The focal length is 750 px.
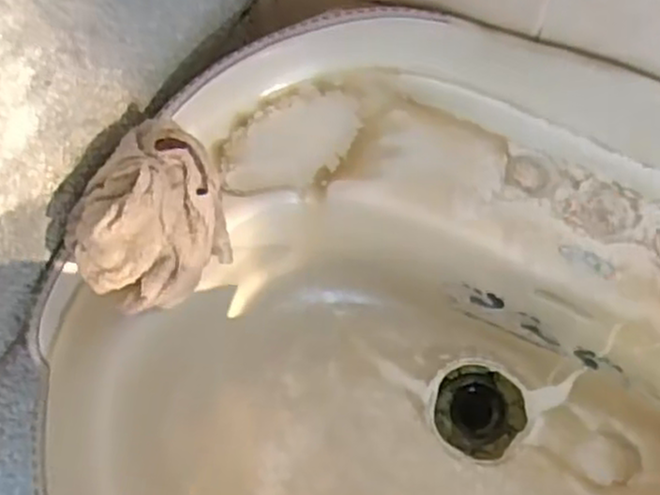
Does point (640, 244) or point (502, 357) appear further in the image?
point (502, 357)

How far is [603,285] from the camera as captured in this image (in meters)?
0.441

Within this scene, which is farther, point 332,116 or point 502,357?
point 502,357

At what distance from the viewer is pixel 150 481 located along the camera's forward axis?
0.450 metres

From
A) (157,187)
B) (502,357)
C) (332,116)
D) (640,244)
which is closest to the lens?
(157,187)

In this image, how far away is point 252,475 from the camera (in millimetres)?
504

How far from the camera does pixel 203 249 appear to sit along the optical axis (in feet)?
1.338

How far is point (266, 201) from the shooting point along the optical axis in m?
0.480

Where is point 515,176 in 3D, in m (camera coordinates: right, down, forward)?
(0.116, -0.044, 0.467)

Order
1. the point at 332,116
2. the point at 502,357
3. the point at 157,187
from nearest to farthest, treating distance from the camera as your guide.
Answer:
1. the point at 157,187
2. the point at 332,116
3. the point at 502,357

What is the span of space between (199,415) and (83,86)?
221 mm

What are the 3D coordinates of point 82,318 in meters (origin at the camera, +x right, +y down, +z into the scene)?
(-0.146, 0.042, 0.445)

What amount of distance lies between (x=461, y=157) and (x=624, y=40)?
11.5cm

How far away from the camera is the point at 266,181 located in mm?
481

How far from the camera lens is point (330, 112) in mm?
501

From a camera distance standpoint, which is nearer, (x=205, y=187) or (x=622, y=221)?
(x=205, y=187)

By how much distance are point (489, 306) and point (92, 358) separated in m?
0.262

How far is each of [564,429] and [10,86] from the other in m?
0.434

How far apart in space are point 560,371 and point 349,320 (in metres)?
0.162

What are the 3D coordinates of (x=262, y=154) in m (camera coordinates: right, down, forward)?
(-0.044, -0.060, 0.487)

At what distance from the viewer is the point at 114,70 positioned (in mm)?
421

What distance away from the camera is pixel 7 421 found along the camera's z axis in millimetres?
500

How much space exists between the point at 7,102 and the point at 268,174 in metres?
0.175
